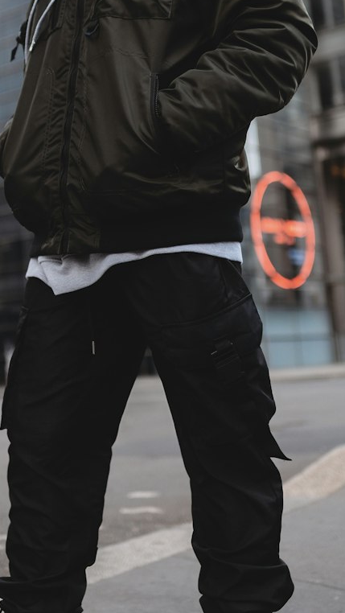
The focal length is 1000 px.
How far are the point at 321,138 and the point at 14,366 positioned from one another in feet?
125

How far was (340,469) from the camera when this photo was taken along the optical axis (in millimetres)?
5300

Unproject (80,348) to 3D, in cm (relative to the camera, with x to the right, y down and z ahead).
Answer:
(-18, 8, 198)

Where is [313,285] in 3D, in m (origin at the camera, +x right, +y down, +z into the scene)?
(5.20, -0.83, 37.36)

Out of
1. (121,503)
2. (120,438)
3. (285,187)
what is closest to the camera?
(121,503)

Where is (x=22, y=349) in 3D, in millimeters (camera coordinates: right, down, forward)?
(-301, 84, 2019)

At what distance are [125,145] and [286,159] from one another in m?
36.2

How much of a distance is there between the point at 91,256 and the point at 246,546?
60 cm

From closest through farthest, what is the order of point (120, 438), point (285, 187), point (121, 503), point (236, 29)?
point (236, 29)
point (121, 503)
point (120, 438)
point (285, 187)

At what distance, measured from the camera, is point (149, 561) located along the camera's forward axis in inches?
138

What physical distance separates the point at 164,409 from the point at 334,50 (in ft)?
89.6

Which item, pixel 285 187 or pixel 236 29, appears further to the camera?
pixel 285 187

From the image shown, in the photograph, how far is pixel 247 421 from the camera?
1.85m

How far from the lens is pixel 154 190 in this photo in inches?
70.9

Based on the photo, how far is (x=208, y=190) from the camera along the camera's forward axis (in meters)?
1.83

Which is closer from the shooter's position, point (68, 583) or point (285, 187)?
point (68, 583)

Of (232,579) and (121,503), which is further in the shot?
(121,503)

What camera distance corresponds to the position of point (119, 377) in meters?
2.08

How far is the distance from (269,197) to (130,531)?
31.1 metres

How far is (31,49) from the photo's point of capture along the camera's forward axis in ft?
7.05

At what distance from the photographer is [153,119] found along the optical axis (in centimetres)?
178

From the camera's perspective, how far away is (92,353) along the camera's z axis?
1.98 m

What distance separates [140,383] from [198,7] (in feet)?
83.2
